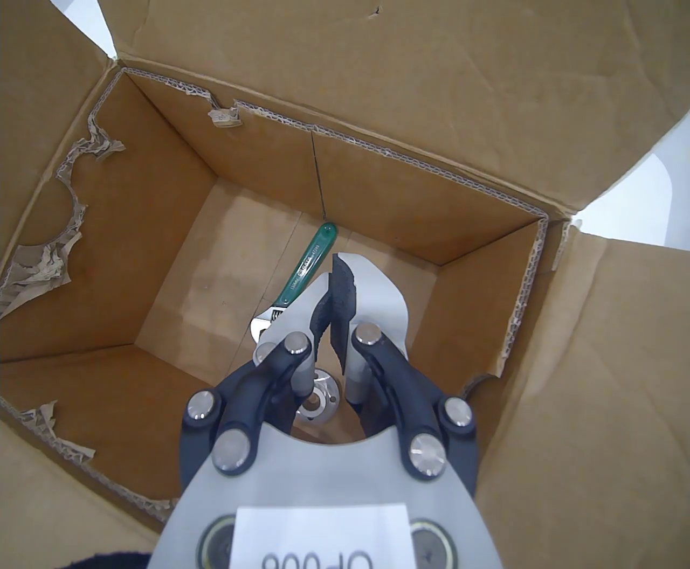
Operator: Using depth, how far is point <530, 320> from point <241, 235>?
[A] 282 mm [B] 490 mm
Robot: [A] 282 mm
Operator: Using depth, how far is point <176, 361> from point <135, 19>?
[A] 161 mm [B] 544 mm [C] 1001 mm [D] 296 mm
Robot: [D] 296 mm
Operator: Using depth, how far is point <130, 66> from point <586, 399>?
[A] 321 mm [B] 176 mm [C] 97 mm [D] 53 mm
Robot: [A] 321 mm
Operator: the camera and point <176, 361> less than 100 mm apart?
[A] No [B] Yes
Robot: [A] No
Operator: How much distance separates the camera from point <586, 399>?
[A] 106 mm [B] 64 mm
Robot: [A] 106 mm
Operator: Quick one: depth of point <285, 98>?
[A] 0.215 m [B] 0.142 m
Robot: [B] 0.142 m
